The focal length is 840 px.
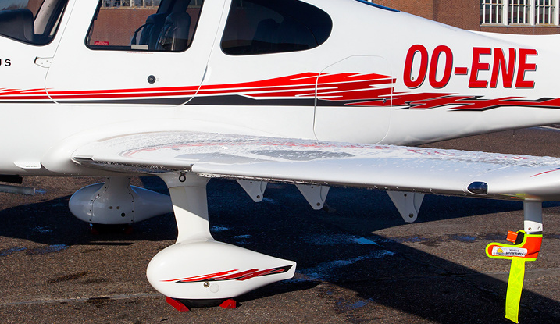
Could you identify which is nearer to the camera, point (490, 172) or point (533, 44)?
point (490, 172)

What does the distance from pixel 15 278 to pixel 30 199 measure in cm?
295

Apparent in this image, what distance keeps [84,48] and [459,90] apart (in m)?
3.08

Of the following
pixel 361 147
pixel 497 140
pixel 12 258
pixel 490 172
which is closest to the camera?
pixel 490 172

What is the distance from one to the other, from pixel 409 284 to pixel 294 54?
6.12 feet

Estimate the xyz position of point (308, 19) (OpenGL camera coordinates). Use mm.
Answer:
(213, 1084, -6385)

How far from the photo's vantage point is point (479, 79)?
7054 mm

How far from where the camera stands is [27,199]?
346 inches

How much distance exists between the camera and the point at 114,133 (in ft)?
19.3

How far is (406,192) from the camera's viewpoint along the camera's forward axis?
4343 millimetres

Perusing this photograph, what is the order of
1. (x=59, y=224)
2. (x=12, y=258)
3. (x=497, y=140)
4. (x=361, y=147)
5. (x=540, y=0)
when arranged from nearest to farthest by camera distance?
1. (x=361, y=147)
2. (x=12, y=258)
3. (x=59, y=224)
4. (x=497, y=140)
5. (x=540, y=0)

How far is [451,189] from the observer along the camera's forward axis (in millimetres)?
3703

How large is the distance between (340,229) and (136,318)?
2751mm

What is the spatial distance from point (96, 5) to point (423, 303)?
2998mm

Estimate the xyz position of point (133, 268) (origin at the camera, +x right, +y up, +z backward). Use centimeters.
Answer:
(-108, -79, -627)

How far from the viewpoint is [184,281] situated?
5.22 meters

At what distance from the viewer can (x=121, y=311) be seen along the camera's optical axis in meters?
5.27

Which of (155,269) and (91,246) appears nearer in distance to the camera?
(155,269)

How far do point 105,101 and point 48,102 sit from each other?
387 mm

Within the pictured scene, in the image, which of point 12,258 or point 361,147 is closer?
point 361,147

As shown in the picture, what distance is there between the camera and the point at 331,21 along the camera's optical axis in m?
6.46

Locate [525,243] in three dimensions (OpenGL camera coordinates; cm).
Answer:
(99, -33, -348)

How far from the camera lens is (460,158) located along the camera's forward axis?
432 centimetres
